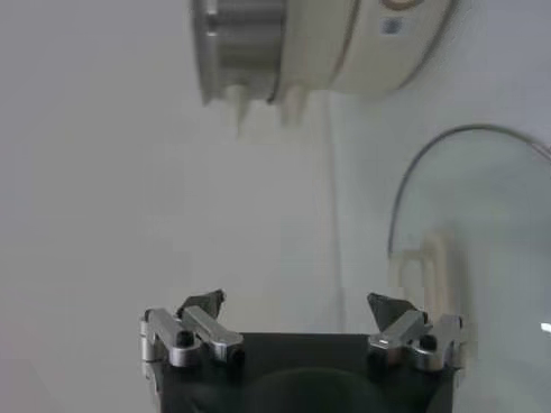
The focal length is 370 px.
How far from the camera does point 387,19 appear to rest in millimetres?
306

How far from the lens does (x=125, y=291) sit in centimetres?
63.0

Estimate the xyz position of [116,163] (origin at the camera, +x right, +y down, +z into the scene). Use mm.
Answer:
(-270, -73, 630)

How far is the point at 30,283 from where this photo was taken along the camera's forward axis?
0.61 meters

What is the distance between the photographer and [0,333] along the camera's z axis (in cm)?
60.9

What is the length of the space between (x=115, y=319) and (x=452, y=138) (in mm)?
583

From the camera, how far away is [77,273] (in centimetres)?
62.2

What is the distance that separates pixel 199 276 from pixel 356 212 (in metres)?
0.29

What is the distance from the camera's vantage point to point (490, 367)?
299mm

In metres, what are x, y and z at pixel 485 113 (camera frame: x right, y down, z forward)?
(0.165, -0.073, 0.286)

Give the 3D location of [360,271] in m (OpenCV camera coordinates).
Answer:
(0.133, 0.100, 0.571)

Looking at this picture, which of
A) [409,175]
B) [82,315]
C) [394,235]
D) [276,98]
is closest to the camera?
[276,98]

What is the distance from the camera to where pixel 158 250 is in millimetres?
636

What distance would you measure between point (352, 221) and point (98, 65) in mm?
500

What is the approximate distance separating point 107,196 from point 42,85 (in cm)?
21.3

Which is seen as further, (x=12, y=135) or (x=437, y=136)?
(x=12, y=135)

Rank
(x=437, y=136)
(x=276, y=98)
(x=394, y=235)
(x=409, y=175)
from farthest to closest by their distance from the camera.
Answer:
1. (x=394, y=235)
2. (x=409, y=175)
3. (x=276, y=98)
4. (x=437, y=136)

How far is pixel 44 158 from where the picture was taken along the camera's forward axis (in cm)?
62.0

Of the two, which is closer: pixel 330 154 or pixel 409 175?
pixel 409 175

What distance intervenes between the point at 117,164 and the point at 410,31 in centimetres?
50.3

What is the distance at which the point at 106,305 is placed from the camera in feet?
2.06

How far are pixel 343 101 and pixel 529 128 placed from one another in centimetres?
36.2
